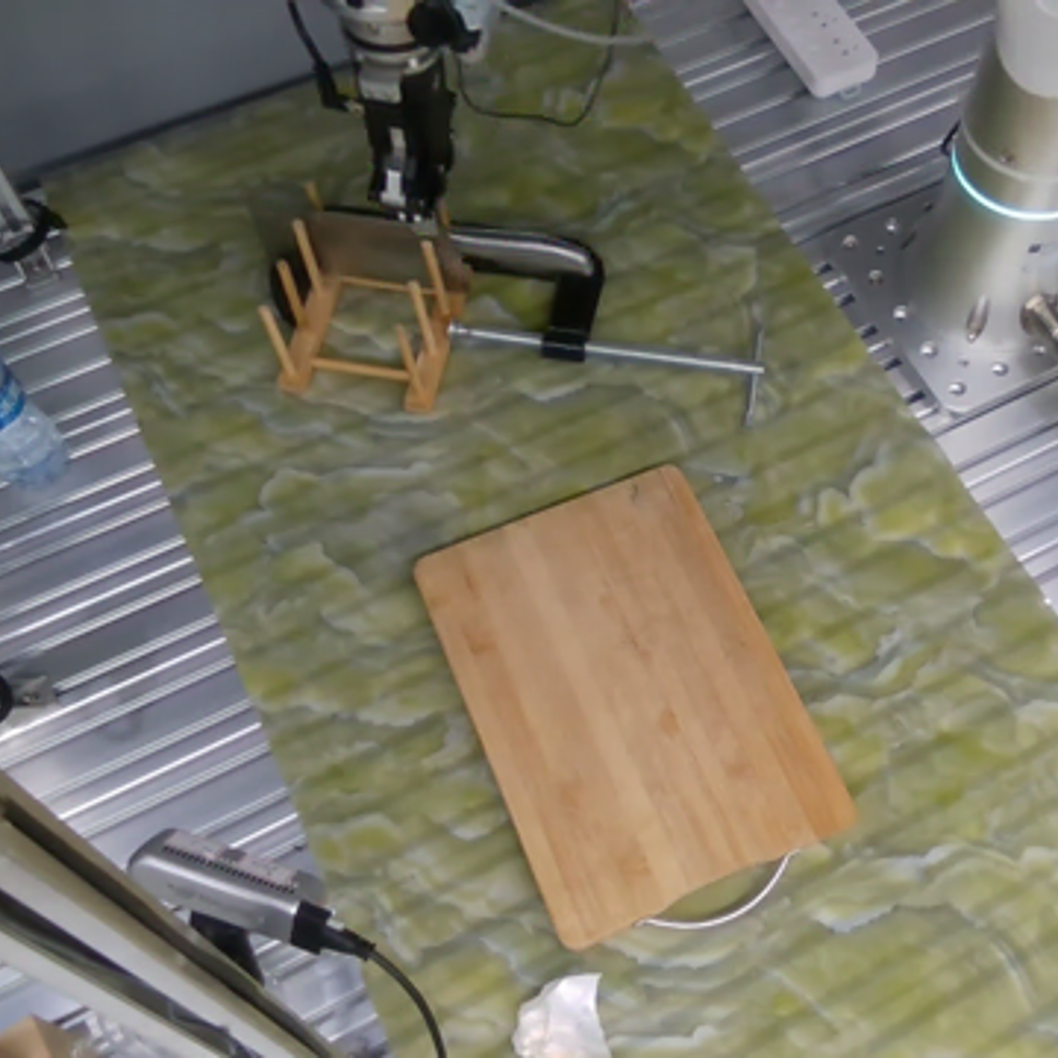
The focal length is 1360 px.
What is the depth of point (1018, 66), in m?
0.966
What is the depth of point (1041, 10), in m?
0.914
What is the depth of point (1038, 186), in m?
1.049
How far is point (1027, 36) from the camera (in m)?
0.940
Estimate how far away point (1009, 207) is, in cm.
107.5
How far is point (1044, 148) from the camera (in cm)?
101.3
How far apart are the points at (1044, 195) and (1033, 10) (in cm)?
17.1
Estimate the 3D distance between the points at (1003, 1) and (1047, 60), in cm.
5.1
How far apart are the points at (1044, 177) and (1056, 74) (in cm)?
10.2
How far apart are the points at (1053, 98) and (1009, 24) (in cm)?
6.3
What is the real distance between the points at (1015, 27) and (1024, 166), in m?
0.120
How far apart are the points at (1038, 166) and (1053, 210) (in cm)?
5.4
